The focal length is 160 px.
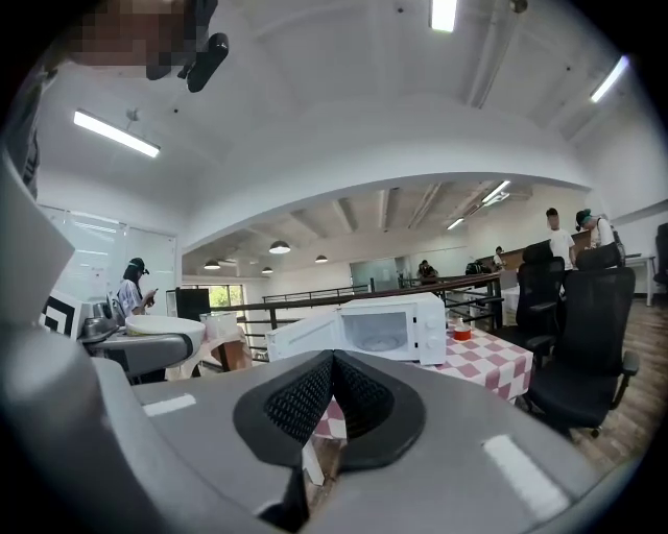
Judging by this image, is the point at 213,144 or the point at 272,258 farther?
the point at 272,258

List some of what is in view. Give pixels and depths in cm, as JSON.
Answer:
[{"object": "small red-topped container", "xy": [461, 333], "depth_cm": 63.8}, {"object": "microwave", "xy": [382, 329], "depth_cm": 85.3}]

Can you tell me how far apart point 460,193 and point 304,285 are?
6.659m

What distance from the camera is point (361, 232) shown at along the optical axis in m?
6.387

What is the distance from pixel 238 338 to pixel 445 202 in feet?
20.372

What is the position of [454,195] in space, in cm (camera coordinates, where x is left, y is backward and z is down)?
(-368.5, -391.9, -224.1)

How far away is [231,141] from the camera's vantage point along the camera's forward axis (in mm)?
1918

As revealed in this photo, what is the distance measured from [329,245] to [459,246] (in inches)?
205.14

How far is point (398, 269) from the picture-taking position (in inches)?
238.65

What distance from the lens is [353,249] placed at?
6432 mm

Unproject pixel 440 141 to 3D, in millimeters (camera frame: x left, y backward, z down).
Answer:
(-1285, -1383, -1539)

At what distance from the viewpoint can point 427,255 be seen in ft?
17.965

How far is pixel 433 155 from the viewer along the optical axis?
140.4 cm

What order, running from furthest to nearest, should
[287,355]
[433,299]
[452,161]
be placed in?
[452,161] → [433,299] → [287,355]

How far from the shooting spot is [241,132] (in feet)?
6.012

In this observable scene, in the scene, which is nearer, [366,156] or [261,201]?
[366,156]

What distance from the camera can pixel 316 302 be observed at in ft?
5.255

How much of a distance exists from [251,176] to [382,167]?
183.4 cm
